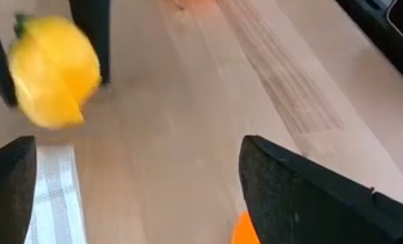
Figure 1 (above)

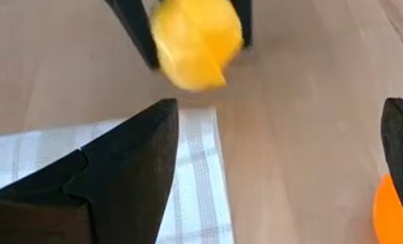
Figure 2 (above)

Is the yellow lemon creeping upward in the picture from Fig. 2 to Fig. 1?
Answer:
no
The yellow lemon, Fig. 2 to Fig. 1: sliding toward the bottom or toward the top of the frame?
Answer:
toward the bottom
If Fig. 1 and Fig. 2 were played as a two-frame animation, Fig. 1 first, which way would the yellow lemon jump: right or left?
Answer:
right
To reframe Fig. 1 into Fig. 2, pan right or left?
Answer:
left
